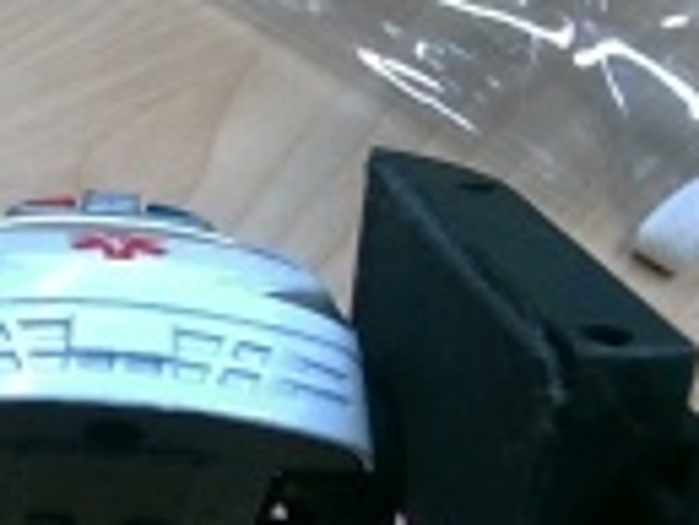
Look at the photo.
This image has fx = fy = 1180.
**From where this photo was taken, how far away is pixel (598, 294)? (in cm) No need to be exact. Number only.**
9

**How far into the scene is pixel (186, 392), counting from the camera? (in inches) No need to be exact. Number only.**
4

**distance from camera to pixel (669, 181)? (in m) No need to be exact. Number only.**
0.27

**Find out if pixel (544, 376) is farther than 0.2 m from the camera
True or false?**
False

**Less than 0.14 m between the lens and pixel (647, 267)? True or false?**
False

